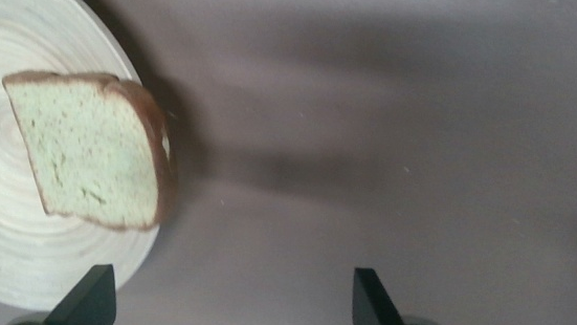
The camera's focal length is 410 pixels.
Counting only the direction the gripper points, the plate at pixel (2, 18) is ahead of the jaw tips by 5.6 inches.
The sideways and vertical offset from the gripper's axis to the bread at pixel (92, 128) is 4.1 inches left and 1.9 inches up.
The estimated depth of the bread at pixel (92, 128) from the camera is 10.7 inches.
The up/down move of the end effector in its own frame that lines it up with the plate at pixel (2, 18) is 4.9 inches up.
